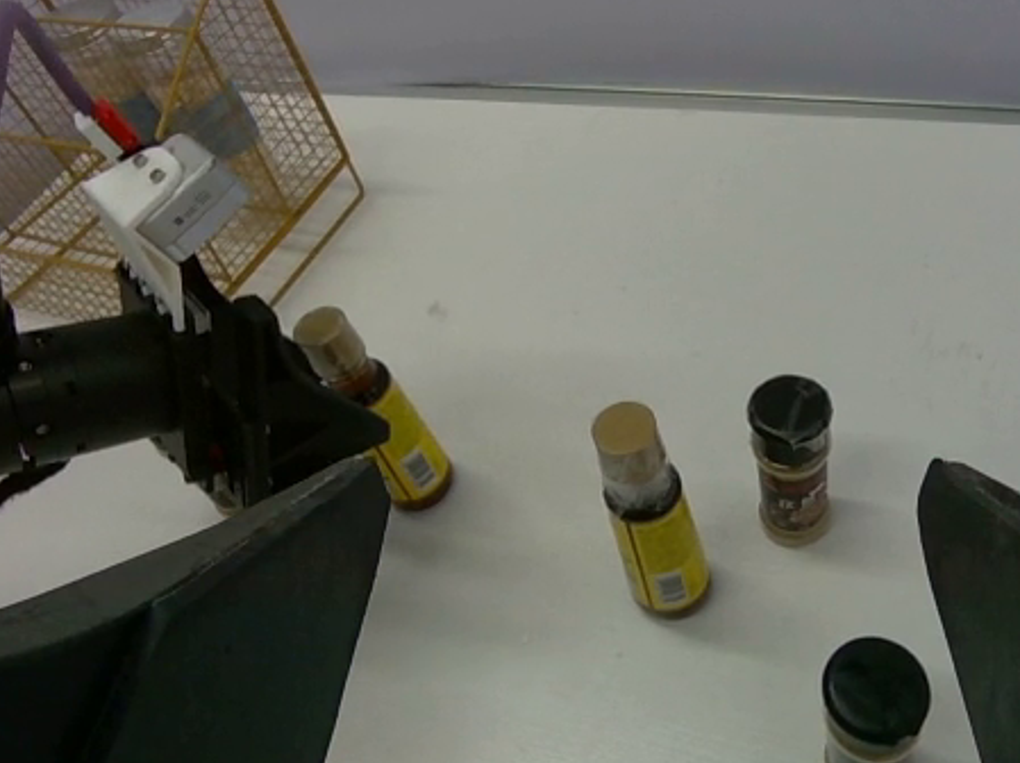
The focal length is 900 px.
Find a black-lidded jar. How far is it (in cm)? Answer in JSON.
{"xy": [875, 718], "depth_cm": 33.3}
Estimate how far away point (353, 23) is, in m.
0.862
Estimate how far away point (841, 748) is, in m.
0.356
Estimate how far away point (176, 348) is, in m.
0.382
